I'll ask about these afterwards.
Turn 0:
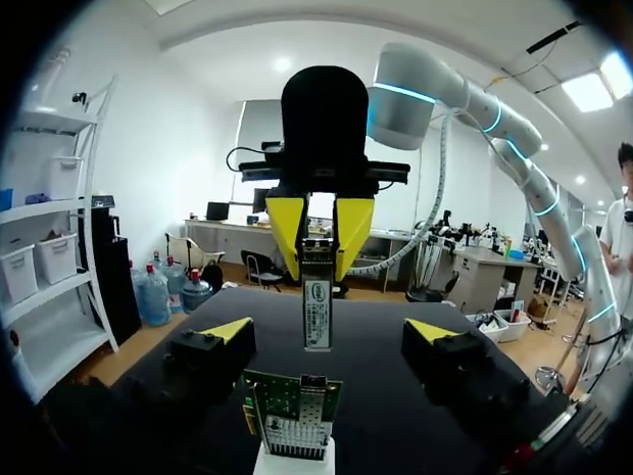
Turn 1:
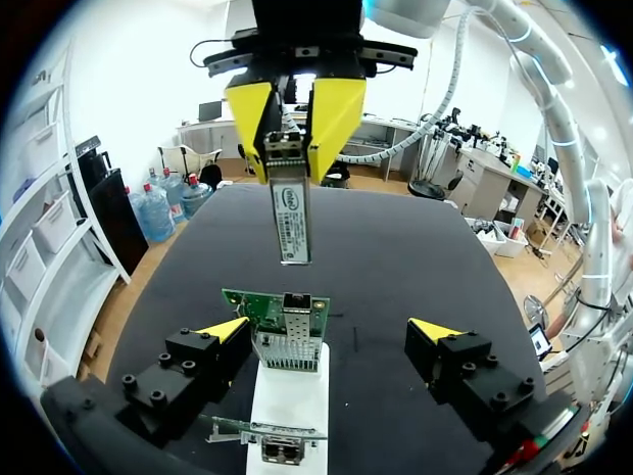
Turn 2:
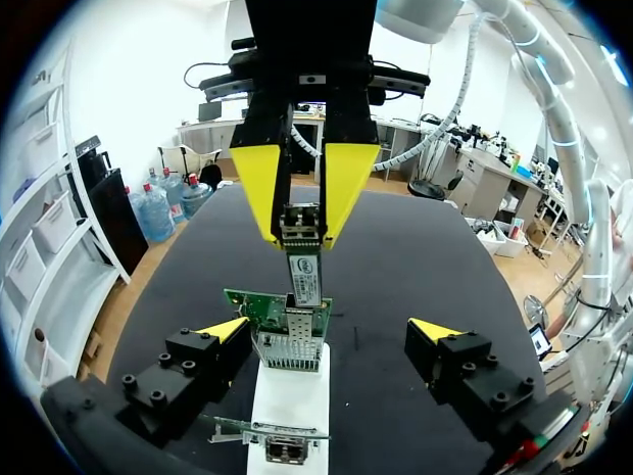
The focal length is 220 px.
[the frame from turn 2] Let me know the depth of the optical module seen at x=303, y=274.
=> That's 11 cm.
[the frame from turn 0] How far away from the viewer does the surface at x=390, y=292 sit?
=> Approximately 265 cm.
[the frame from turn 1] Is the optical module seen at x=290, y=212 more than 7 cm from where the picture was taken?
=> yep
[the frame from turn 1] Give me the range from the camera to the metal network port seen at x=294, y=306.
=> Somewhere near 12 cm.
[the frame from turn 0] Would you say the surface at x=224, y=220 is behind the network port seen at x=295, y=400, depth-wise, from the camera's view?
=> yep
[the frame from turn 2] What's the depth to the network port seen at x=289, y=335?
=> About 14 cm from the camera.
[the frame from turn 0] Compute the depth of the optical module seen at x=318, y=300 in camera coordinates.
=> Approximately 10 cm.
